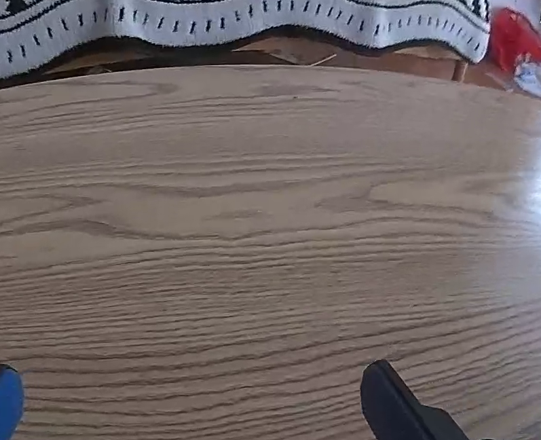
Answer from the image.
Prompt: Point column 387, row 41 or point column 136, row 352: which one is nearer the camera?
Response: point column 136, row 352

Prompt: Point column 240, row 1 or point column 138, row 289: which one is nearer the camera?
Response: point column 138, row 289

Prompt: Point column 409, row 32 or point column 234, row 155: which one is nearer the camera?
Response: point column 234, row 155

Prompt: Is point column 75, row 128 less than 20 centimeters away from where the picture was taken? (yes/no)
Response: No.

